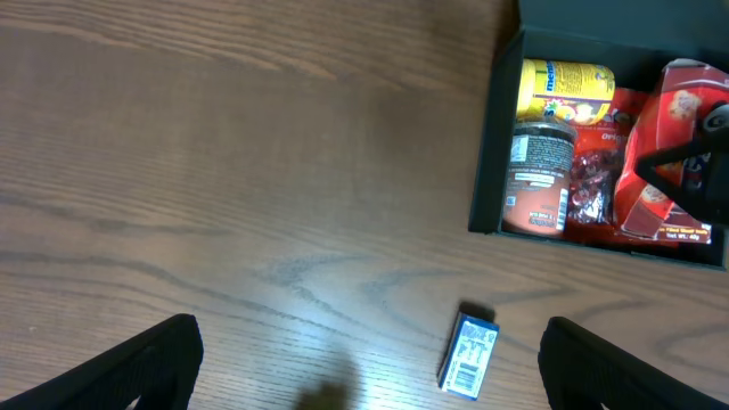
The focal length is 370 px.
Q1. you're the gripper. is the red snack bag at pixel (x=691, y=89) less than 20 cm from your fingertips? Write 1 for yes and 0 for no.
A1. 0

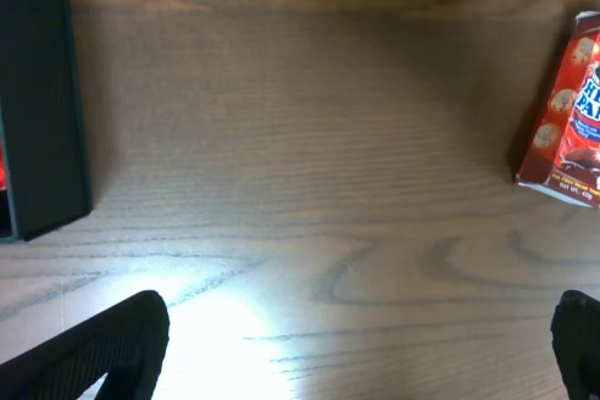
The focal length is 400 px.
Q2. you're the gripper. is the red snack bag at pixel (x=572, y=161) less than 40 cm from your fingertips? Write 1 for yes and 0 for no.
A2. 1

